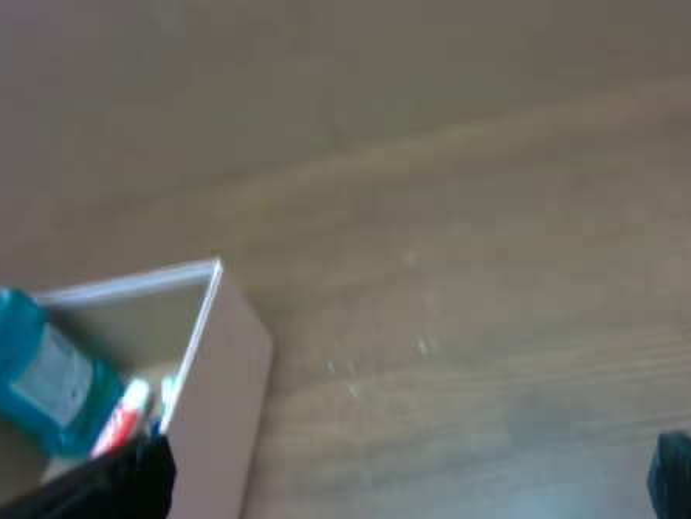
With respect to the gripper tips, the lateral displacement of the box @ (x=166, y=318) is 197 millimetres to the left.
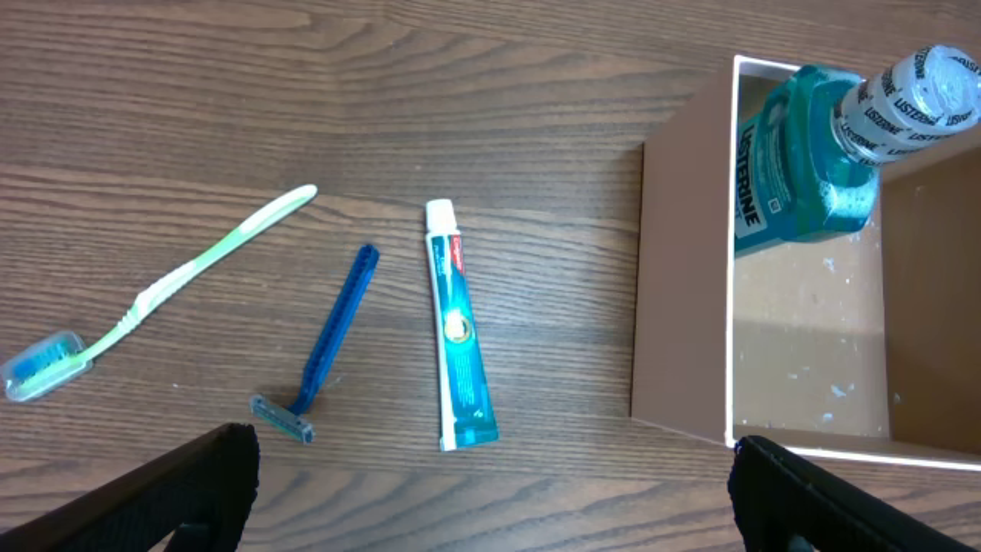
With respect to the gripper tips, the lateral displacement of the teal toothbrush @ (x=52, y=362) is 231 millimetres to the left.
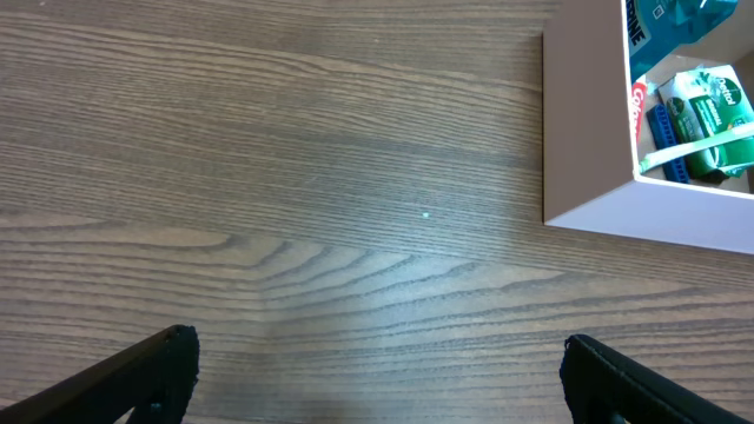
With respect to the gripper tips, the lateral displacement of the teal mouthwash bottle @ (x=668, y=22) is 170 millimetres to the right.
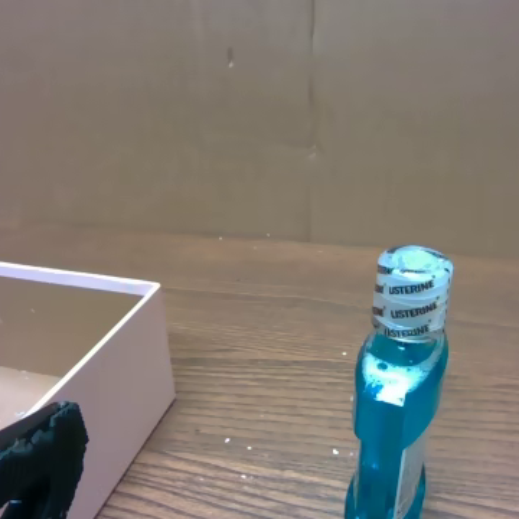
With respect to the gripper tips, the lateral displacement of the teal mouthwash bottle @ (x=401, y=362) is 41 millimetres to the right.
